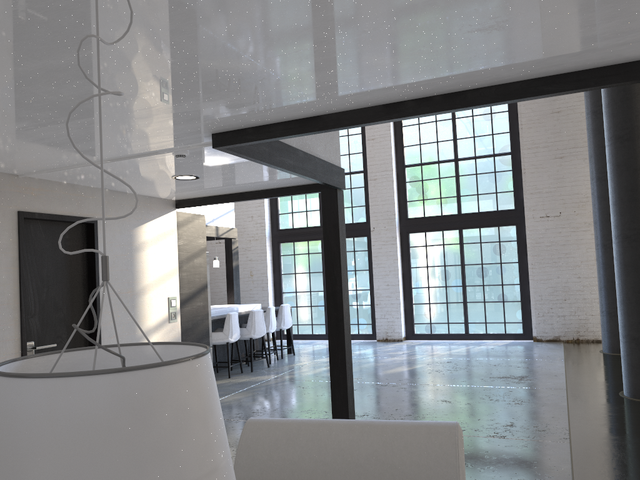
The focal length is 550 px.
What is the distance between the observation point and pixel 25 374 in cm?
75

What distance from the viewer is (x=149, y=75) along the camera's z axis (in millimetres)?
2240

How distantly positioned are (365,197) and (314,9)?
10.2 metres

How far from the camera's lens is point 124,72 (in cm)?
219

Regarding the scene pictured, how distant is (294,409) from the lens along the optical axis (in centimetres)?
602

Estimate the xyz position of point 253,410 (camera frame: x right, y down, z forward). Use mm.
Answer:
(-727, 1767, 6054)

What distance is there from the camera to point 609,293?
8535mm

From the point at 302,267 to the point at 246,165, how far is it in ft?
27.6

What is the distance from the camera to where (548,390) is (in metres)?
6.27

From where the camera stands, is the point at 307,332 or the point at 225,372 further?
the point at 307,332

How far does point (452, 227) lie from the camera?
11.1 m

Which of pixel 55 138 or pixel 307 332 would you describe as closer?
pixel 55 138

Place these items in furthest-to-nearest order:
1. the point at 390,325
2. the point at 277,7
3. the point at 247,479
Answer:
the point at 390,325 → the point at 247,479 → the point at 277,7

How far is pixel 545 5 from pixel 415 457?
176 cm

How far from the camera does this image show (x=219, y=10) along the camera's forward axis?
1726 mm

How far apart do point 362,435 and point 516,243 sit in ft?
29.8

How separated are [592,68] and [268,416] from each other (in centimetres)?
453

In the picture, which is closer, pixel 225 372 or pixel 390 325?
pixel 225 372

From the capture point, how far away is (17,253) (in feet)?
13.2

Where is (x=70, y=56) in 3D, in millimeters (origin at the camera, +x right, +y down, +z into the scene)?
(-904, -697, 2013)

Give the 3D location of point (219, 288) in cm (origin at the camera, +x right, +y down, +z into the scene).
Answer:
(-236, 93, 1298)

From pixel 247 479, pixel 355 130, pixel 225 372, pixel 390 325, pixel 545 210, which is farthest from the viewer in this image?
pixel 355 130

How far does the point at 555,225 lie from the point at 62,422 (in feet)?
34.5
